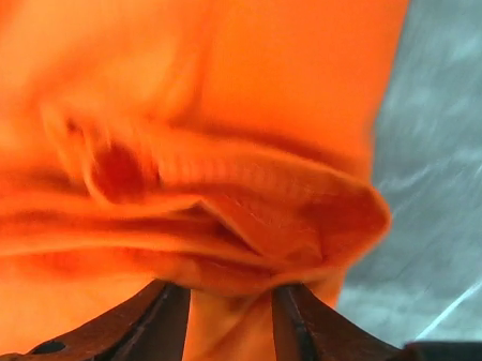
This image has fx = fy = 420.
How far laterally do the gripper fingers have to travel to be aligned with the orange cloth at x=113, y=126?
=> 37 millimetres to the left to line up with the orange cloth at x=113, y=126.
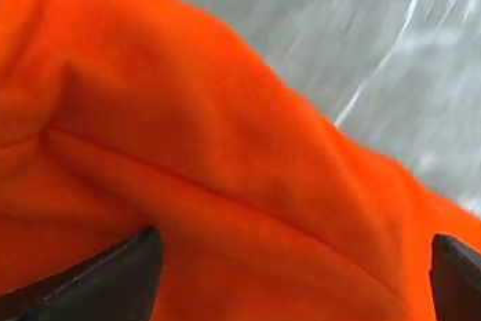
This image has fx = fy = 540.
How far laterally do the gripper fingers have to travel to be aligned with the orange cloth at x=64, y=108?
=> 55 millimetres to the left to line up with the orange cloth at x=64, y=108.
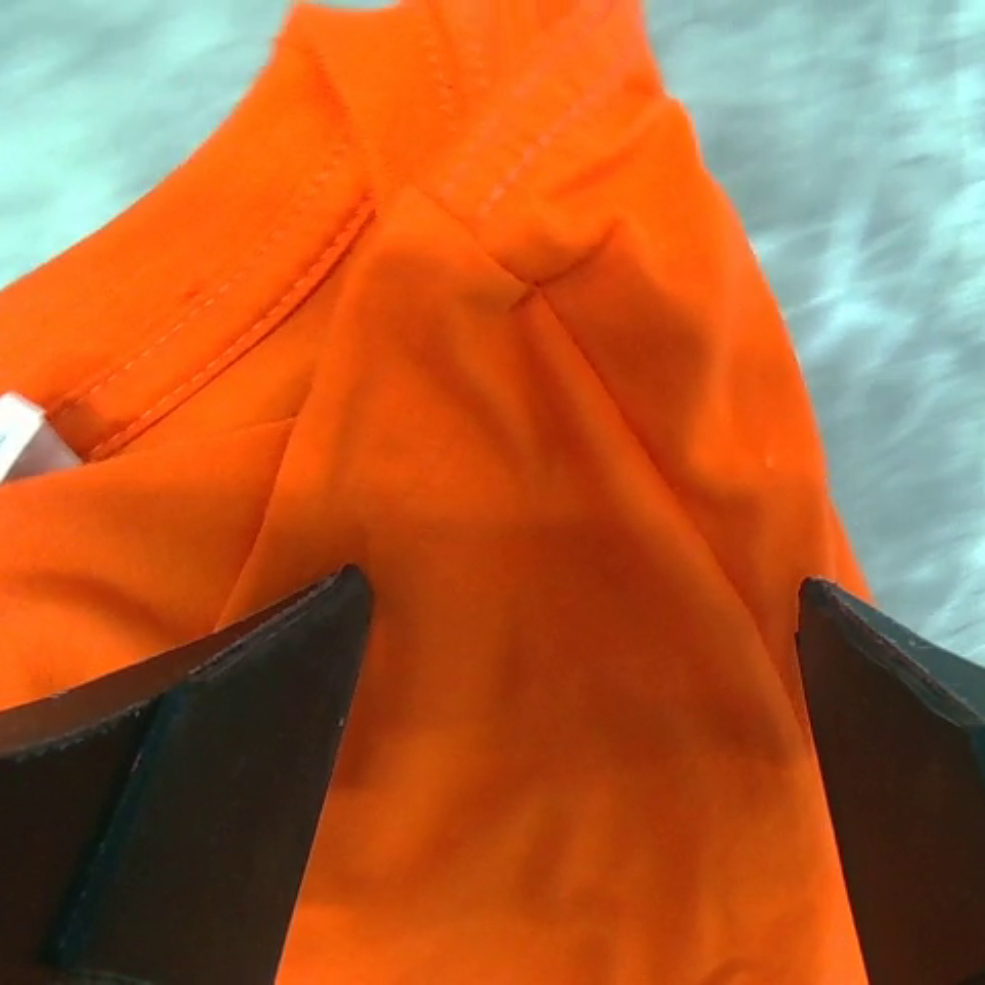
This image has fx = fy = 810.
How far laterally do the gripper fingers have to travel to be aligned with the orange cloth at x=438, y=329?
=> 26 millimetres to the left to line up with the orange cloth at x=438, y=329.
